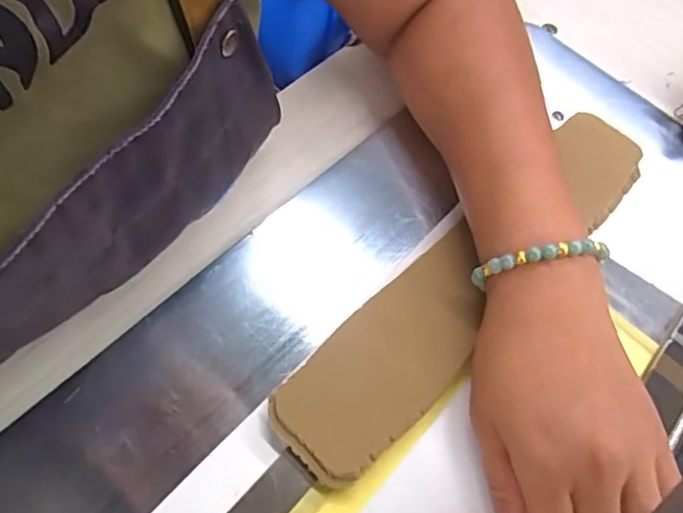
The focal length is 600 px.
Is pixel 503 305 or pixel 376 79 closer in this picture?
pixel 503 305

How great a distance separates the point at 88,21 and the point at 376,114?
215 millimetres

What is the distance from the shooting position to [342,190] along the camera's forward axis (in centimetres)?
37.1

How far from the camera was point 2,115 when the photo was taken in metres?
0.22

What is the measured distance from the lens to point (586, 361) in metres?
0.27

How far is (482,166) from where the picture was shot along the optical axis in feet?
1.04

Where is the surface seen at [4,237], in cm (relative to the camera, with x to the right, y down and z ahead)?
(-12.7, -0.7, 22.5)

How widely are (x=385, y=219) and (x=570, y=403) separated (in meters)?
0.15

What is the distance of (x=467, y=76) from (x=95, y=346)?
24.8cm

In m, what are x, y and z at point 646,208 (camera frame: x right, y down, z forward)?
(0.230, -0.036, 0.450)

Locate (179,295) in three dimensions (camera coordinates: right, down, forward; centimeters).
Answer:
(-8.7, 2.1, 32.2)

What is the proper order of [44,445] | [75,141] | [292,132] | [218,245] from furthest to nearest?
1. [292,132]
2. [218,245]
3. [44,445]
4. [75,141]

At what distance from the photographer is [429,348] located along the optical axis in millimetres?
315

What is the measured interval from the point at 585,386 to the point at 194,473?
0.18 m

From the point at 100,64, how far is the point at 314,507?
8.41 inches

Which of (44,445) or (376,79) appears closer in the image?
(44,445)

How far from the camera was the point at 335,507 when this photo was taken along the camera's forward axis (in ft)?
0.92

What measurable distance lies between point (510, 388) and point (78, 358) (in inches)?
8.47

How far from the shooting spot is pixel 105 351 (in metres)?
0.30

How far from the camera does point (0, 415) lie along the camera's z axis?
292 mm

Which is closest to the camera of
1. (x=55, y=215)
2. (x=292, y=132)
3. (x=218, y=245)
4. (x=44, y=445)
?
(x=55, y=215)

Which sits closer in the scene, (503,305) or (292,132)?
(503,305)

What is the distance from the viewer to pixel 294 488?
0.928 feet
